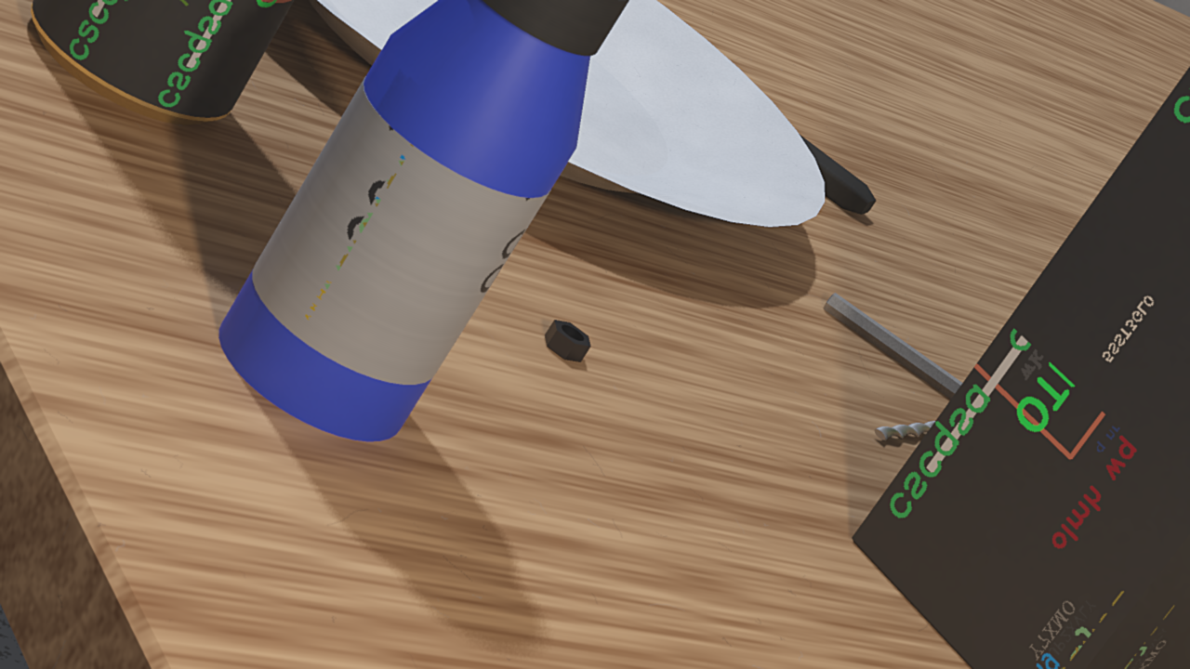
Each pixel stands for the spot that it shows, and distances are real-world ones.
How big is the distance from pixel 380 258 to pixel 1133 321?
17.8cm

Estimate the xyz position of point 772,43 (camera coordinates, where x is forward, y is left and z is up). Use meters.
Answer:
(1.004, -0.067, 0.111)

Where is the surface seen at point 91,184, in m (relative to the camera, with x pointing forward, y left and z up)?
(0.568, 0.108, 0.032)

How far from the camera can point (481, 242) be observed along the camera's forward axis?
0.517 m

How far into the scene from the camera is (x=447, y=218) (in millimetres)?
511

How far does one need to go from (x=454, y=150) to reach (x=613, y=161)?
0.856 ft

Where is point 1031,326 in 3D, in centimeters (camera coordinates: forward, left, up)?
(60.4, -10.0, 0.2)

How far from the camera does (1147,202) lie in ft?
1.927

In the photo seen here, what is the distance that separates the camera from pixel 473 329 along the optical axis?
615mm

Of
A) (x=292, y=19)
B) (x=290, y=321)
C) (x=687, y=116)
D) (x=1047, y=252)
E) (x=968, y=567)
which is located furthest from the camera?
(x=1047, y=252)

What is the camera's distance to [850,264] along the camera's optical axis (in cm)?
82.0

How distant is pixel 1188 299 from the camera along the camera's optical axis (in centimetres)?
57.9

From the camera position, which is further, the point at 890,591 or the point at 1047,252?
the point at 1047,252

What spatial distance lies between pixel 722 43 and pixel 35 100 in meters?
0.416

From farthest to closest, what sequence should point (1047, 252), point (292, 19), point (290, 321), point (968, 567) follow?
point (1047, 252), point (292, 19), point (968, 567), point (290, 321)

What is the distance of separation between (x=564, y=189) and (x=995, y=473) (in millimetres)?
177

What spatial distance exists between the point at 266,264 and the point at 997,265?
434mm

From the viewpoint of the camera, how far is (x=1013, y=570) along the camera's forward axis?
1.972 feet

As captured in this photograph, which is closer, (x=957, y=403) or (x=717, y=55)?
(x=957, y=403)

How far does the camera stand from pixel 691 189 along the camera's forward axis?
763 mm

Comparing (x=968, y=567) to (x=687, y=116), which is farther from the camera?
(x=687, y=116)

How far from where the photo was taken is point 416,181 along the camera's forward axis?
508 mm

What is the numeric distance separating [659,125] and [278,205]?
8.94 inches
